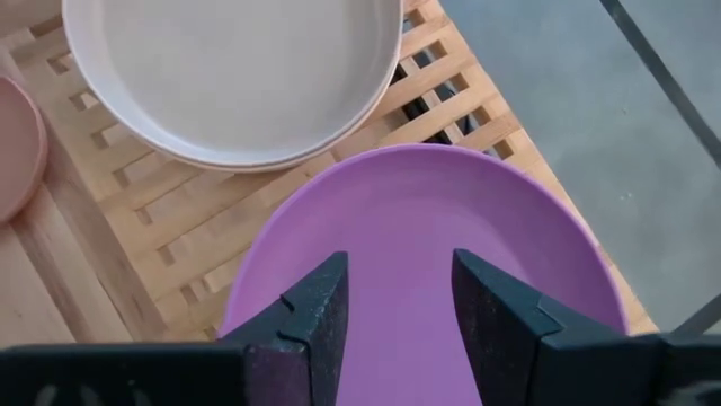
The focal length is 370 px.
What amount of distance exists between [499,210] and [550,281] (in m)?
0.05

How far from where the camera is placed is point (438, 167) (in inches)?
7.54

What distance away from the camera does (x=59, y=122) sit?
216 mm

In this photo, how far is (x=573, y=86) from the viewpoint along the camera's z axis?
139.2 centimetres

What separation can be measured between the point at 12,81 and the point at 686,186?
188.4 cm

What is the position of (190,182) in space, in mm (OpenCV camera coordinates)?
(-105, -13, 219)

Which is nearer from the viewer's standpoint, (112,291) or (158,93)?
(158,93)

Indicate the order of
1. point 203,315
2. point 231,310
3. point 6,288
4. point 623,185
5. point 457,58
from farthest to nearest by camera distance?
point 623,185
point 6,288
point 457,58
point 203,315
point 231,310

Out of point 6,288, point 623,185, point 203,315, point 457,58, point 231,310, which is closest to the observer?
point 231,310

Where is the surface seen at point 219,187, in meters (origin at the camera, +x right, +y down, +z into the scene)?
(-0.088, -0.010, 0.219)

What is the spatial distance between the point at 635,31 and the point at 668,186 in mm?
631

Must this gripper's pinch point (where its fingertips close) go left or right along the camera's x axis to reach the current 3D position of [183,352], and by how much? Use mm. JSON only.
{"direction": "left", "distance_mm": 28}

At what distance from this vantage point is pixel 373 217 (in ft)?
0.62

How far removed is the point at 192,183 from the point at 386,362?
15.2 centimetres

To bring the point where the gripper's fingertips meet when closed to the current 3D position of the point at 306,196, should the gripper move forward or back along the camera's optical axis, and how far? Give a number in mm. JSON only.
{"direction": "forward", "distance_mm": 63}

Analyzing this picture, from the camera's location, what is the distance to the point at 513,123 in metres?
0.24

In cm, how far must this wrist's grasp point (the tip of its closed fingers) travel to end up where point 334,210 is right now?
7.7

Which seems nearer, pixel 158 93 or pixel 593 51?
pixel 158 93

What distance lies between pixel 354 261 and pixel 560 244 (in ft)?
0.37

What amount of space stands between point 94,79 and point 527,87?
145.3cm

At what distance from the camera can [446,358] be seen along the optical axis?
0.19 m

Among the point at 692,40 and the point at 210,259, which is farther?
the point at 692,40

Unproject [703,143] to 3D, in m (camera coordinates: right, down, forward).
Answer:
(1.313, -0.235, 1.406)

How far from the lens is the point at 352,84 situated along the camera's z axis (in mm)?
225

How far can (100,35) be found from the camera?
8.06 inches

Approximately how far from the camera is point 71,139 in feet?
0.71

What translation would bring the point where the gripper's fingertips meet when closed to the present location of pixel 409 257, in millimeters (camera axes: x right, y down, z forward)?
(13, 10, 83)
